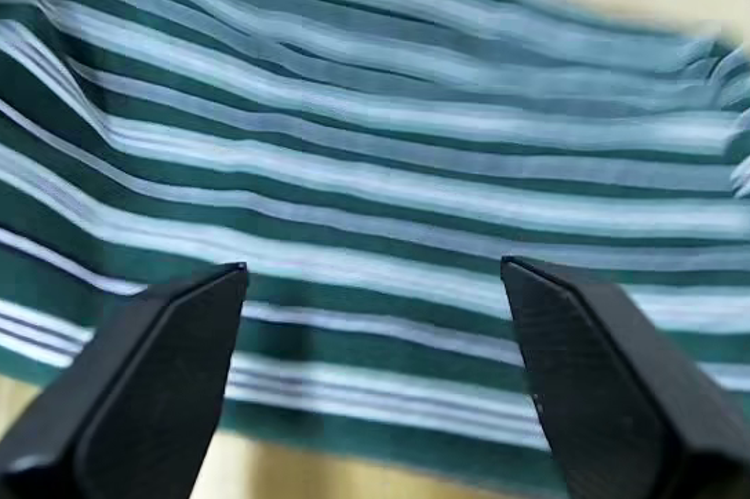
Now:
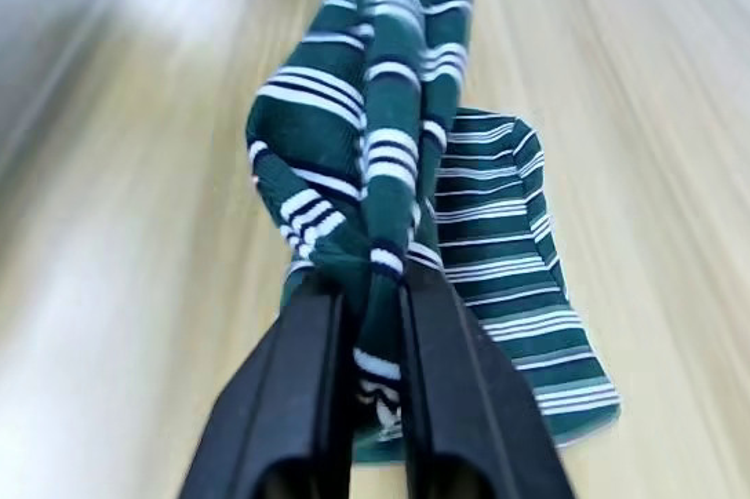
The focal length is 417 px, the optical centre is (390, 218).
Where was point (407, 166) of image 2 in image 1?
moved
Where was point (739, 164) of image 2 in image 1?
out of view
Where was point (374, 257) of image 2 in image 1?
moved
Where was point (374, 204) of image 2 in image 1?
moved
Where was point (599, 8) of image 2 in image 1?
out of view
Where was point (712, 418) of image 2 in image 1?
out of view
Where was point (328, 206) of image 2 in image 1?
moved
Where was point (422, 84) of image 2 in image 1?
moved
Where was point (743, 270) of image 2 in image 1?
out of view
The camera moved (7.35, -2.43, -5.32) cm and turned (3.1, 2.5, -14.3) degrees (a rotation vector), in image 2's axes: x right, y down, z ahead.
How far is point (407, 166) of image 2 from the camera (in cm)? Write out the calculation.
Match in image 1: it moved, so can't triangulate
Estimated depth ≈ 9.7 cm
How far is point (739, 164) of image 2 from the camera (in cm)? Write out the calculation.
Match in image 1: out of view, so can't triangulate
Estimated depth ≈ 34.3 cm
